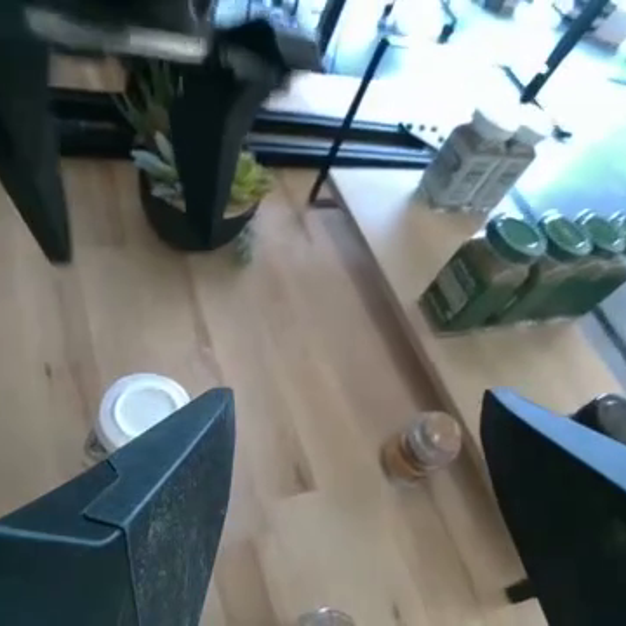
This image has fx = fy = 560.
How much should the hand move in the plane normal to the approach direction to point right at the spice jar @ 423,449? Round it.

right: 7 cm / down: 17 cm

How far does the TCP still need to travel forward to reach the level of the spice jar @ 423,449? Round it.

24 cm

